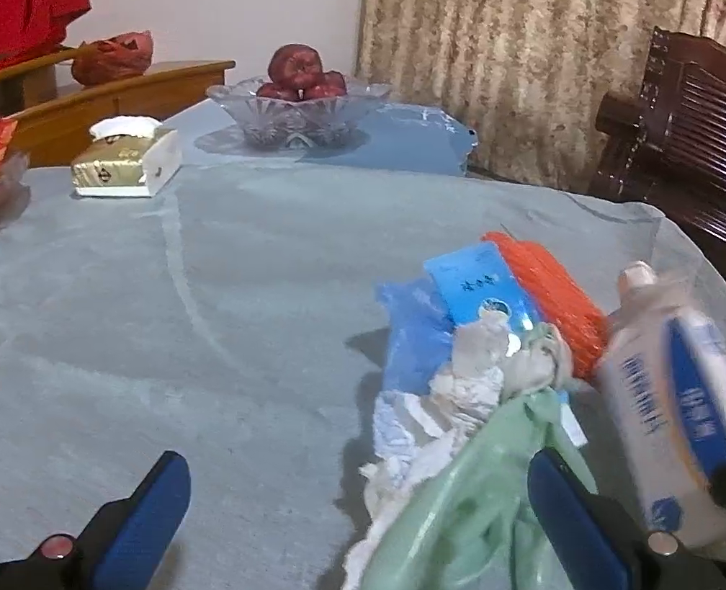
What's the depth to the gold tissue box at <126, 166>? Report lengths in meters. Roughly 0.424 m.
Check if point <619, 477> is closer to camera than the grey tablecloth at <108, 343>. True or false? true
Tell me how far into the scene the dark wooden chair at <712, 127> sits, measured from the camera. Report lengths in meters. 1.240 m, roughly.
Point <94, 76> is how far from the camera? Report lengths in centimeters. 99.1 cm, roughly.
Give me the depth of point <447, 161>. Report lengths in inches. That's 24.2 in.
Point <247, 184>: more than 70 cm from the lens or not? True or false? false
